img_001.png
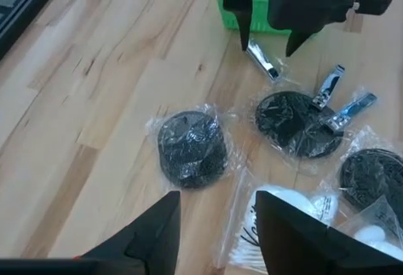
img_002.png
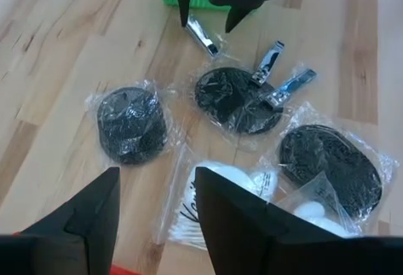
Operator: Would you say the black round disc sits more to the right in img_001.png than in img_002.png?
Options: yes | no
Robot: yes
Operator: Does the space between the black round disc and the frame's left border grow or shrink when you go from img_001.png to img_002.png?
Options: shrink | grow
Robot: shrink
